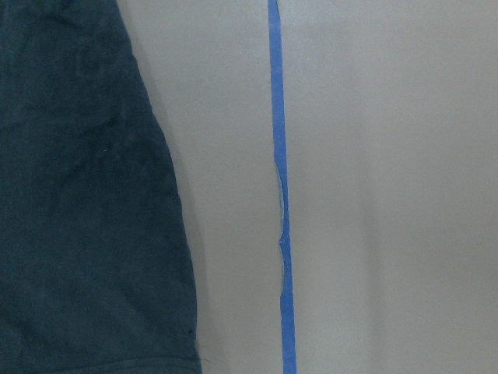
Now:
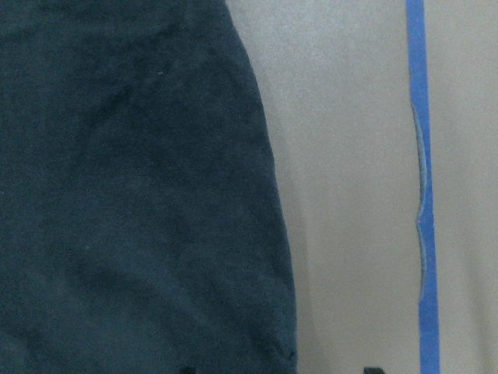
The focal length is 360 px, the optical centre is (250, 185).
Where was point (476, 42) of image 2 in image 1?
[318, 119]
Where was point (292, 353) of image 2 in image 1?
[190, 331]
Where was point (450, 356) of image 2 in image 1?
[302, 331]
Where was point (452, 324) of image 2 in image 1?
[302, 310]
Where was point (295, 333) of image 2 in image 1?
[194, 318]
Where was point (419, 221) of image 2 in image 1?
[279, 242]
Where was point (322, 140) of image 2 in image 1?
[214, 190]
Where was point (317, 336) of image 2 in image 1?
[212, 321]
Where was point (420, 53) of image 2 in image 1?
[280, 128]
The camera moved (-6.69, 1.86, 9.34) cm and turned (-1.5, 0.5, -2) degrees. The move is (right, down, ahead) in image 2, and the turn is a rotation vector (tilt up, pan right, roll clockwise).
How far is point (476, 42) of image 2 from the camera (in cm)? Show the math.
In image 1: (318, 119)
Lens distortion: small
Corrected for the turn = (318, 119) rotated by (1.5, -0.5, 2) degrees = (318, 112)
Parallax in x = 318 − 476 = -158 px
Pixels from centre = 318 − 250 = 68 px
Depth = (focal length × move right − pixels from centre × move ahead) / parallax = (360 × (-6.69) − 68 × 9.34) / (-158) = (-2408.4 − 635.12) / (-158) = -3043.52 / (-158) = 19.3 cm
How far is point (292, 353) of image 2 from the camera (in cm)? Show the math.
In image 1: (190, 331)
Lens distortion: small
Corrected for the turn = (190, 331) rotated by (1.5, -0.5, 2) degrees = (183, 318)
Parallax in x = 183 − 292 = -109 px
Pixels from centre = 183 − 250 = -67 px
Depth = (focal length × move right − pixels from centre × move ahead) / parallax = (360 × (-6.69) − (-67) × 9.34) / (-109) = (-2408.4 − (-625.78)) / (-109) = -1782.62 / (-109) = 16.4 cm
